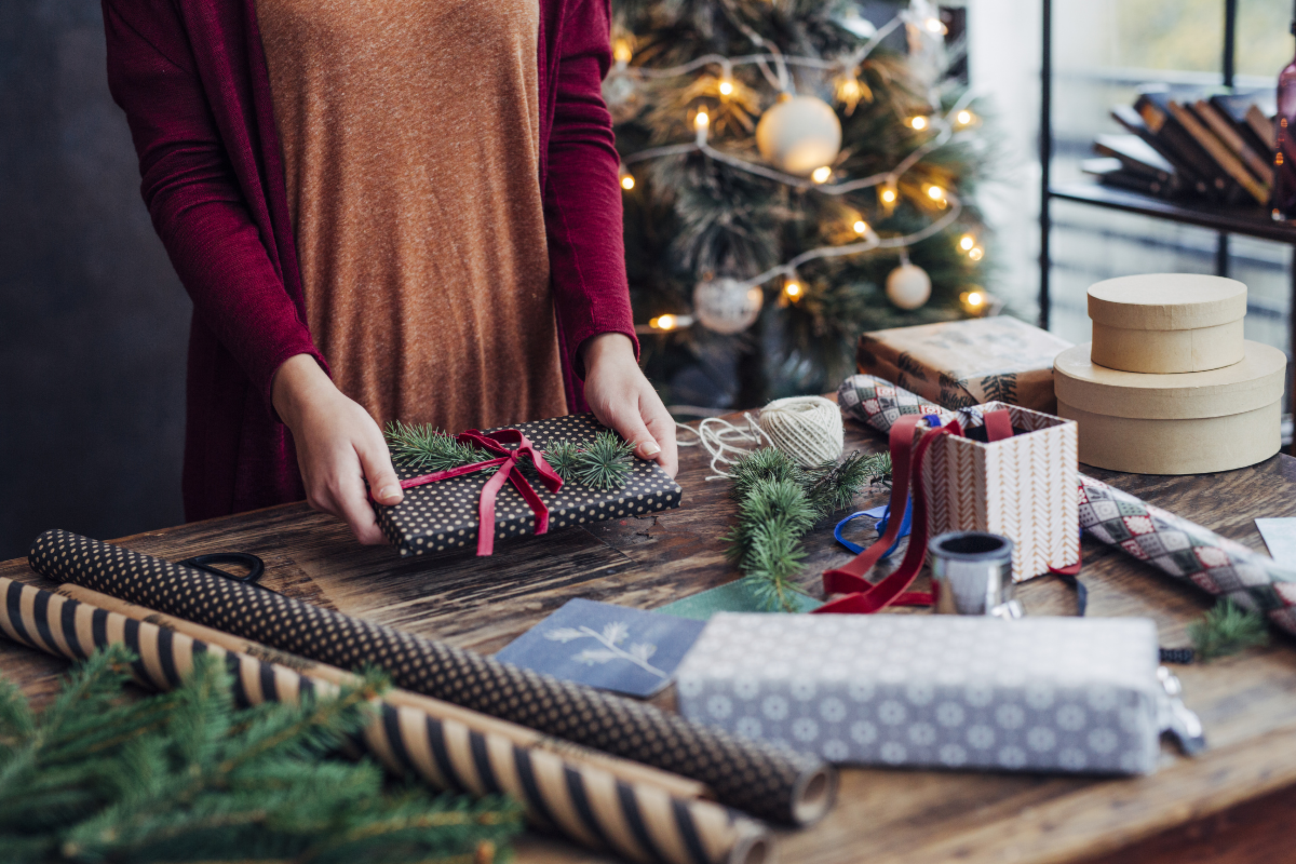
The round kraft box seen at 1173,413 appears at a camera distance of 1.48 m.
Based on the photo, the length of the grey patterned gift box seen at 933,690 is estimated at 0.34 m.
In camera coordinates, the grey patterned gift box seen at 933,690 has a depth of 1.03 m.
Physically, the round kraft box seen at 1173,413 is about 0.22 m in length.
